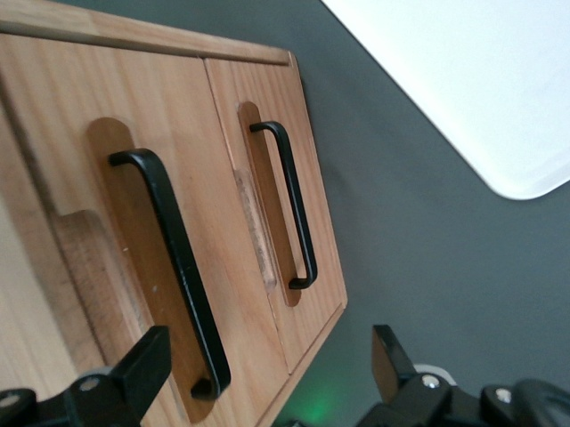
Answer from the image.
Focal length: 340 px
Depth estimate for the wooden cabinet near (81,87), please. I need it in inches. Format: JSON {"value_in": 7.3}
